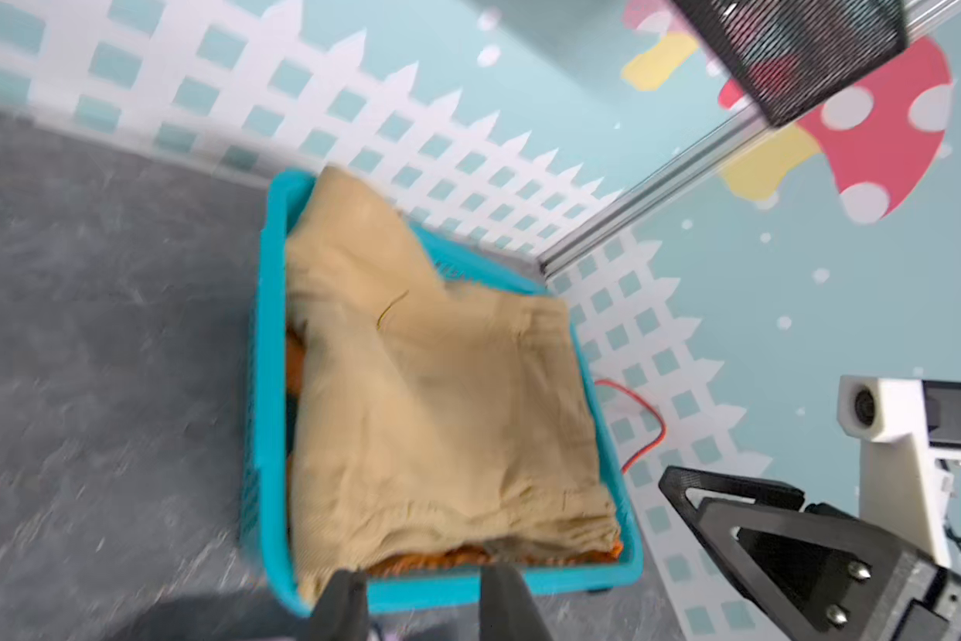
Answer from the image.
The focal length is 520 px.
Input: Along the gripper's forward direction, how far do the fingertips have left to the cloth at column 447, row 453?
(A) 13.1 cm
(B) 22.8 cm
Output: (B) 22.8 cm
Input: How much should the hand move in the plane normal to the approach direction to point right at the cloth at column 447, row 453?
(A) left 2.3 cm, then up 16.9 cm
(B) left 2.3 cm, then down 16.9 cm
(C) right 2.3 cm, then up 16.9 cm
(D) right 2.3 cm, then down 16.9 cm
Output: (D) right 2.3 cm, then down 16.9 cm
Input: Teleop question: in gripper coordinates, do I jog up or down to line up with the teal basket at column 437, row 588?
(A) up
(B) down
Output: (B) down
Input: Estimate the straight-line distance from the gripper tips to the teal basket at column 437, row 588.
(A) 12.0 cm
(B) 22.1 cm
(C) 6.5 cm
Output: (B) 22.1 cm
